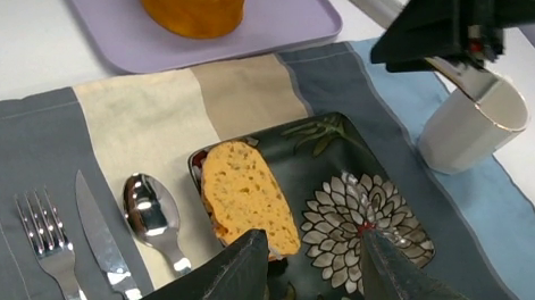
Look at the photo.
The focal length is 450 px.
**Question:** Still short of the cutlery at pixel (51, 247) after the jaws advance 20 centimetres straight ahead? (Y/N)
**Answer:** N

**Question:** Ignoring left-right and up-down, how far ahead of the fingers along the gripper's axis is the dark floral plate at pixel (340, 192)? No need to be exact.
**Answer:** 20 centimetres

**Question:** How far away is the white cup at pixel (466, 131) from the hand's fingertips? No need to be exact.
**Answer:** 36 centimetres

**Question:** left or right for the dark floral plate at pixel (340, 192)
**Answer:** right

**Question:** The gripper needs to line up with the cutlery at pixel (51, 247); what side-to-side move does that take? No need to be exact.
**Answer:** 20 centimetres to the left

